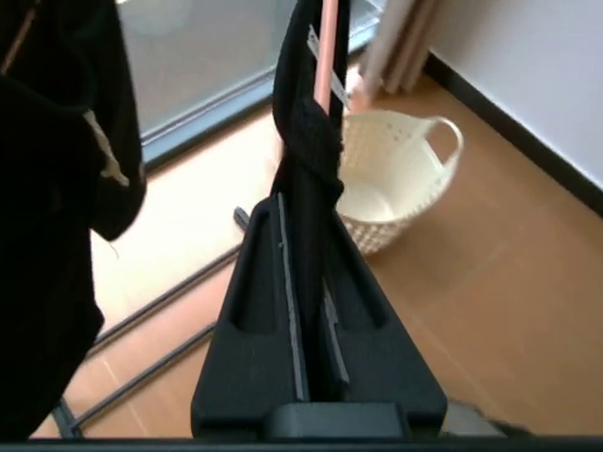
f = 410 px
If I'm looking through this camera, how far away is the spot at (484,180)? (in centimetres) roughly 162.9 cm
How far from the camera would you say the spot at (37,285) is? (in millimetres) roughly 405 mm
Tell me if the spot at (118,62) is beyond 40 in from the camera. no
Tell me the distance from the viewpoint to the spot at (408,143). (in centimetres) roughly 135.3 cm
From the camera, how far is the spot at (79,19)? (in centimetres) roughly 43.7 cm
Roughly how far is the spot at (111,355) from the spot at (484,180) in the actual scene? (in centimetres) roughly 146.5 cm
